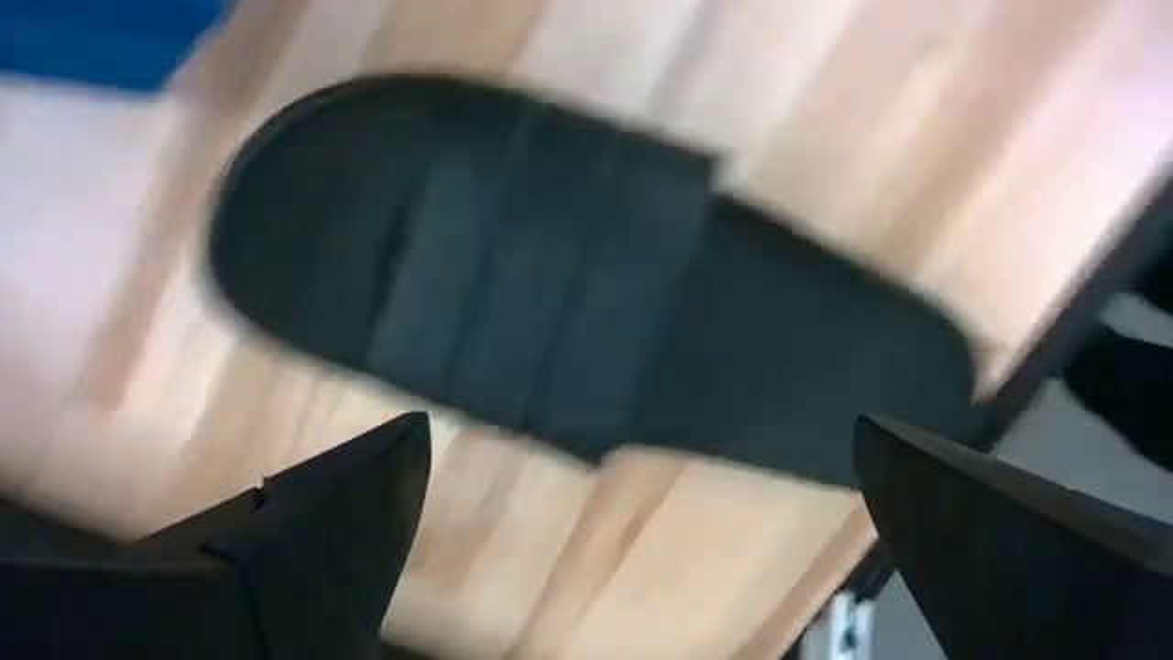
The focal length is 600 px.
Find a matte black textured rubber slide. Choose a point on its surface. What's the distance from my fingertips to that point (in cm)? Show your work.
Where the fingertips would meet: pixel (646, 439), depth ≈ 11.0 cm
Matte black textured rubber slide: pixel (482, 246), depth ≈ 17.6 cm
Ahead = object depth - fingertip depth = 17.6 - 11.0 = 6.6 cm
Right of the fingertips ≈ -4.2 cm
Down from the fingertips ≈ -4.6 cm
Total distance = sqrt(ahead^2 + right^2 + down^2) = sqrt(6.6^2 + (-4.2)^2 + (-4.6)^2) = 9.1 cm
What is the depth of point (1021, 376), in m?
0.247
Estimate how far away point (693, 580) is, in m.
0.267
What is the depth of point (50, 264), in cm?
20.3
